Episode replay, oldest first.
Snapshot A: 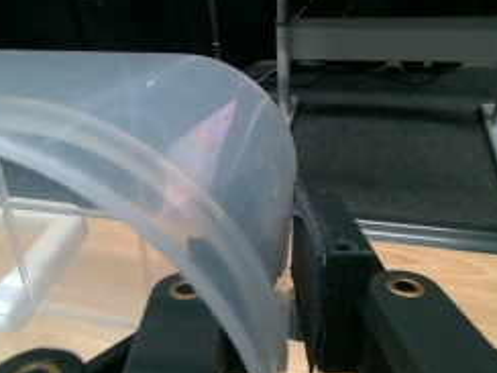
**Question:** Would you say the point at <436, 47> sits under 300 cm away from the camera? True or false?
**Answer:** True.

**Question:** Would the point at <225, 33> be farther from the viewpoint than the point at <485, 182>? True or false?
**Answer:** True.

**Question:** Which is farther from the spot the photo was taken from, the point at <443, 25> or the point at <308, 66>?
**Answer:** The point at <308, 66>.

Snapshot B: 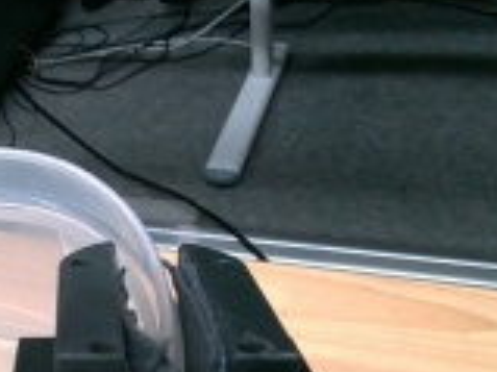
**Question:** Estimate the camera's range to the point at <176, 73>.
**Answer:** ~172 cm.

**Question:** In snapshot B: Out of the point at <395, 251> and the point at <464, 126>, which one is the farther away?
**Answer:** The point at <464, 126>.

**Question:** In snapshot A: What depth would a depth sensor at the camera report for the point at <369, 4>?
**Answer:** ~176 cm.

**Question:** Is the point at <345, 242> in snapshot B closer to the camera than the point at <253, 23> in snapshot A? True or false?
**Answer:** True.

